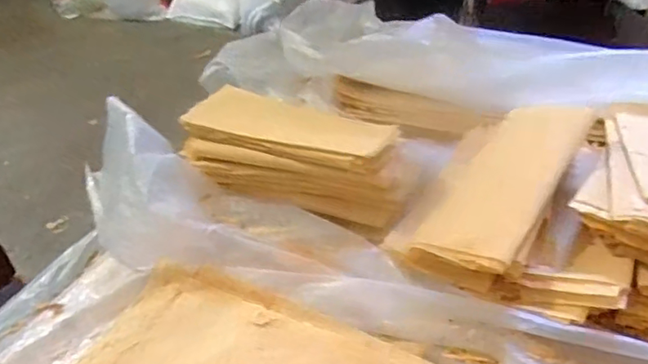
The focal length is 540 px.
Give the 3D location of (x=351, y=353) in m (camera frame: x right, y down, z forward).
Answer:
(0.026, 0.161, 0.502)

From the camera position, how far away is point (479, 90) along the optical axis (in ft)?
2.58

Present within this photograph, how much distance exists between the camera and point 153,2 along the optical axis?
2725 mm

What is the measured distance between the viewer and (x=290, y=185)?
2.243ft

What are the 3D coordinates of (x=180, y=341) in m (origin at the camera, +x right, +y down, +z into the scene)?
(-0.141, 0.158, 0.528)

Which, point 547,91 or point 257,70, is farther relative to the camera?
point 257,70

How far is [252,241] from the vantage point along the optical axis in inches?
23.81

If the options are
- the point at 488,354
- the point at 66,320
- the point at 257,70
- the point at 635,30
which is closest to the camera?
the point at 488,354

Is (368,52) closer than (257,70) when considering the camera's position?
Yes

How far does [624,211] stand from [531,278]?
0.346ft

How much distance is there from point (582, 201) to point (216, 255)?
1.264 feet

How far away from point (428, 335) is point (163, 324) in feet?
0.88

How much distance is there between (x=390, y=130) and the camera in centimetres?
69.3

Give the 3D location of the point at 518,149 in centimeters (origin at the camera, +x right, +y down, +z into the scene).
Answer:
(22.4, -3.7, 63.6)

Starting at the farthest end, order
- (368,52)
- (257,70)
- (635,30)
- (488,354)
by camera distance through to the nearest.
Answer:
(635,30), (257,70), (368,52), (488,354)

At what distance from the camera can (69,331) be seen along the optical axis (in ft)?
1.85

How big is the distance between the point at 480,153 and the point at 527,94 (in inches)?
6.71

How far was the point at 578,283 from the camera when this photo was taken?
0.51 meters

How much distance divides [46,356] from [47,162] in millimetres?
1342

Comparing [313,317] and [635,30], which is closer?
[313,317]

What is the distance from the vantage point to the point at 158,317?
1.826 ft

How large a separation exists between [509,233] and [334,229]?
0.21 m

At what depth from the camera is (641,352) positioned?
45.6 centimetres
